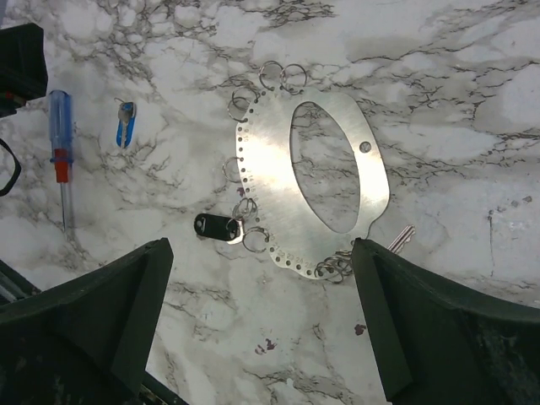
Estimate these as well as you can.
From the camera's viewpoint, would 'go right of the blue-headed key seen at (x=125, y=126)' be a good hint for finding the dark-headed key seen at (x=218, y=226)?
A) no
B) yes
B
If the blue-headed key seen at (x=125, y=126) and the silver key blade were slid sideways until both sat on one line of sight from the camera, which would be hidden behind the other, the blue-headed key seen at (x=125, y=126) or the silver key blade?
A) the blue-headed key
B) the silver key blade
A
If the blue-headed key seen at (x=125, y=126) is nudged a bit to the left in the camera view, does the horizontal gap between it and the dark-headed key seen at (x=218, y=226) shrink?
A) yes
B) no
B
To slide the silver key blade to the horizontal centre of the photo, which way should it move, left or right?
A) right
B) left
B
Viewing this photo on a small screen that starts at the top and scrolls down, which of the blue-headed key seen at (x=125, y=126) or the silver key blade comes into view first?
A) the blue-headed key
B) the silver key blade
A
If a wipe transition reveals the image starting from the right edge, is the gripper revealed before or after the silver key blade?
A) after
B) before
A
